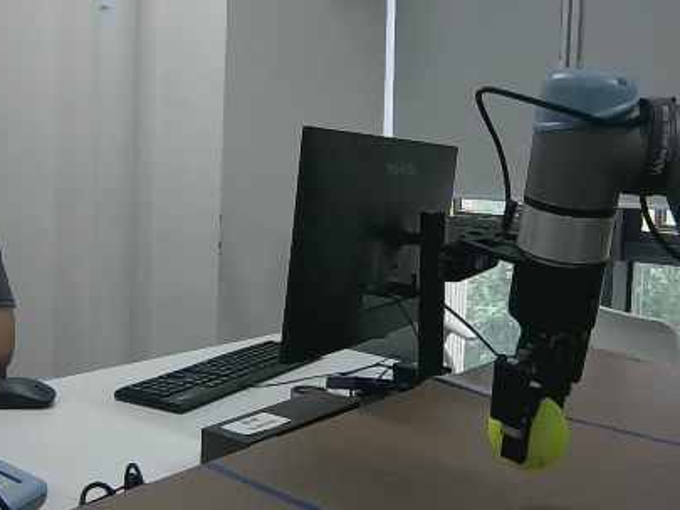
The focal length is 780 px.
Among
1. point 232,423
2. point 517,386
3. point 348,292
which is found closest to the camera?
point 517,386

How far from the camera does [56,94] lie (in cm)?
267.4

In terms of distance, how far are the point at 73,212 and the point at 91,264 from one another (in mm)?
204

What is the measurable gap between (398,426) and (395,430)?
1.4 cm

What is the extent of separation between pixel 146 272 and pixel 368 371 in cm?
136.9

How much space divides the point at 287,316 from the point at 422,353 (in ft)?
0.944

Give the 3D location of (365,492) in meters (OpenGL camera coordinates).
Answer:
(0.024, -0.218, -0.726)

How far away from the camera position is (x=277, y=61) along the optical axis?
2555 mm

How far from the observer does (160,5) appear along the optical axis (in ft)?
8.282

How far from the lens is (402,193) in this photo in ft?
4.100

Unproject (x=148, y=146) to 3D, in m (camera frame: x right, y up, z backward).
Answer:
(-0.630, 0.359, -2.600)

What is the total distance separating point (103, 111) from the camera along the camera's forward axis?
8.312ft

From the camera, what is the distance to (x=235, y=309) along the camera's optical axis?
2524mm

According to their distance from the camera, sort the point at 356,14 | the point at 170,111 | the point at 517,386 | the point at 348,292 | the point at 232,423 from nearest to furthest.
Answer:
the point at 517,386
the point at 232,423
the point at 348,292
the point at 170,111
the point at 356,14

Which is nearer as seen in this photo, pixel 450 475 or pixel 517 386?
pixel 517 386

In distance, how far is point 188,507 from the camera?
2.257 ft

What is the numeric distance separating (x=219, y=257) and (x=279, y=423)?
147.9cm

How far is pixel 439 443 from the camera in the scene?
85.3cm

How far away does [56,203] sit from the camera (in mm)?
2720

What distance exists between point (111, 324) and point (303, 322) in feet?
5.627

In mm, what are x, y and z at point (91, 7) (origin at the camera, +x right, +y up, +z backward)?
(-850, 850, -2685)

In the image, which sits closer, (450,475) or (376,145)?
(450,475)

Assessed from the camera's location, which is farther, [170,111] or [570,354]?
[170,111]
